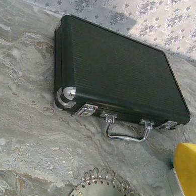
The left/right gap between the gripper fingers and the metal handle at [127, 138] measures 10.5 cm right.
Measured along the approach axis, the fingertips are short of the metal handle at [127, 138] by 22.8 cm.
